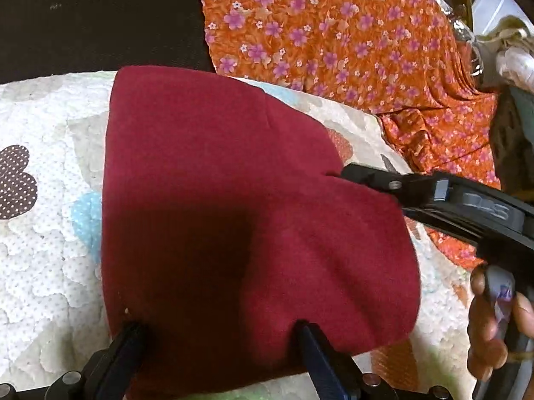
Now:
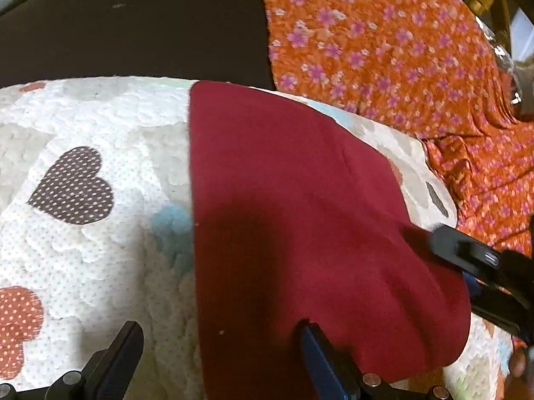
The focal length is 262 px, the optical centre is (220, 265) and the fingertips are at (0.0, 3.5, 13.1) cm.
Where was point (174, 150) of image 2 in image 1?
[98, 139]
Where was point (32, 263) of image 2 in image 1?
out of view
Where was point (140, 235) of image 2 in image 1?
[59, 223]
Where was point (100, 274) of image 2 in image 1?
[23, 264]
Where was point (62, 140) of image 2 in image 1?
out of view
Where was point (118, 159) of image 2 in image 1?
[44, 153]
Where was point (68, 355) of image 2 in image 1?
out of view
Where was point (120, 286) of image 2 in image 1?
[40, 275]
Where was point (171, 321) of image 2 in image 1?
[87, 306]
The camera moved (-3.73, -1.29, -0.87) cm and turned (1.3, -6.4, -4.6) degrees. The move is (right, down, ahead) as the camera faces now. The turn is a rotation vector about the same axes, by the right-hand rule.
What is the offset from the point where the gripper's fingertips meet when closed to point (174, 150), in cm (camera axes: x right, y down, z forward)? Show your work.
Same point in image 1: (98, 139)
Lens distortion: too large to triangulate
Estimated depth: about 22.7 cm
Right of the camera: about -4.3 cm
Down from the camera: about -10.7 cm
Offset = (right, down, depth) - fingertips = (-4.3, -10.7, 22.7) - (0.0, 3.5, 13.1) = (-4.3, -14.2, 9.6) cm
Is that point where the fingertips would close? no
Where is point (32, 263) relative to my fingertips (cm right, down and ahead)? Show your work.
Same point in image 1: out of view, so can't triangulate
Estimated depth: about 15.3 cm
Right of the camera: about -13.5 cm
Down from the camera: about -0.1 cm
Offset = (right, down, depth) - fingertips = (-13.5, -0.1, 15.3) - (0.0, 3.5, 13.1) = (-13.5, -3.6, 2.2) cm
Is that point where the fingertips would close? no
